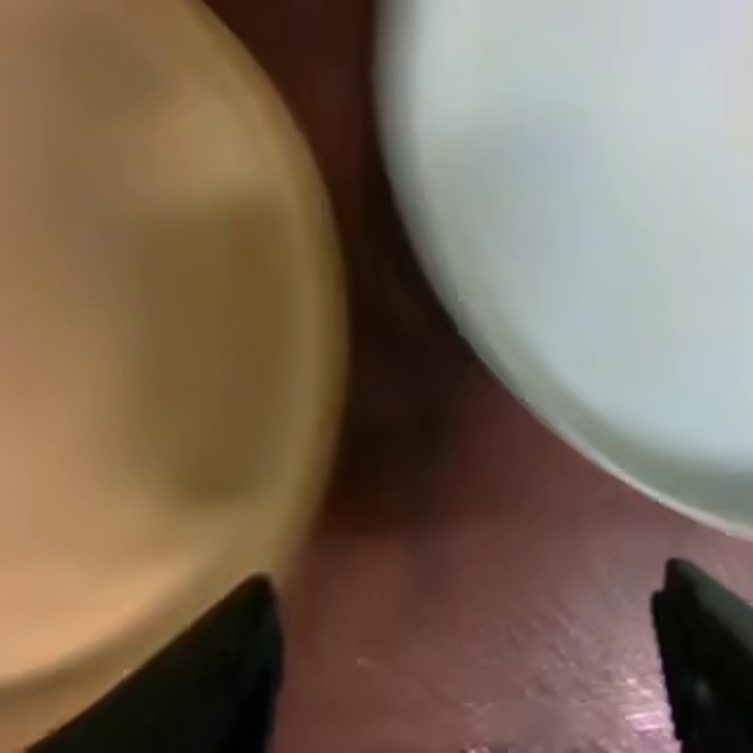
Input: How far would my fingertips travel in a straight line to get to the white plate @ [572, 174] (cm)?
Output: approximately 10.2 cm
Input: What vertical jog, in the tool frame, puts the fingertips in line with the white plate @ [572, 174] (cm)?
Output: 4.8 cm up
